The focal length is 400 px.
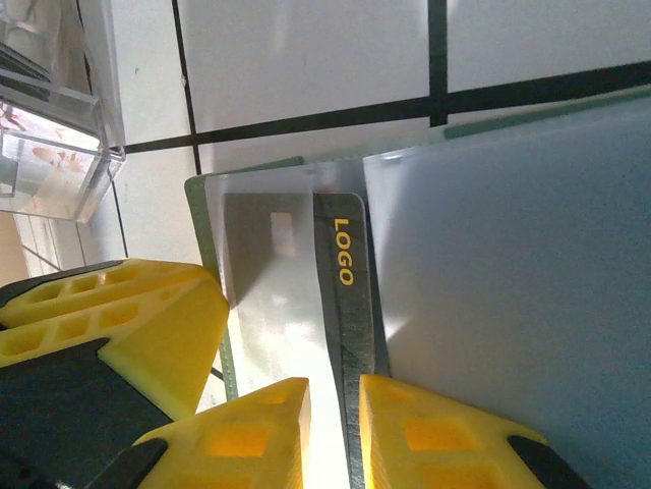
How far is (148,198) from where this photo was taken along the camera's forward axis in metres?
0.191

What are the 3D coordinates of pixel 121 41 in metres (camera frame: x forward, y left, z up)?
(0.174, 0.089, 0.091)

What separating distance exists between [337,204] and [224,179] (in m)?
0.047

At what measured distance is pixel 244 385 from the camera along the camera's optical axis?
0.144 meters

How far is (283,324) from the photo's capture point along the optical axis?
0.115 metres

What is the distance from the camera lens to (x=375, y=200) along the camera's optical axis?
0.080 metres

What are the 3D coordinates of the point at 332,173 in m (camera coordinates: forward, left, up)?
(0.087, -0.001, 0.016)

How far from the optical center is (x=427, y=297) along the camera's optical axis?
7.6 centimetres

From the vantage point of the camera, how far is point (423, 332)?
0.257 ft

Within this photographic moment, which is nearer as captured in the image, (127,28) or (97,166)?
(127,28)

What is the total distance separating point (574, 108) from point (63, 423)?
0.124 meters

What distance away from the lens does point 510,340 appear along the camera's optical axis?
0.065 meters

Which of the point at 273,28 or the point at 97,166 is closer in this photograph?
the point at 273,28

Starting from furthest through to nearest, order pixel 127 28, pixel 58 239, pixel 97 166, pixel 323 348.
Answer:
pixel 58 239, pixel 97 166, pixel 127 28, pixel 323 348

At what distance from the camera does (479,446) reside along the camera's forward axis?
0.198 ft

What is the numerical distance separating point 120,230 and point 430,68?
0.207 metres

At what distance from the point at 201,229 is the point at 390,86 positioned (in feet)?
0.267
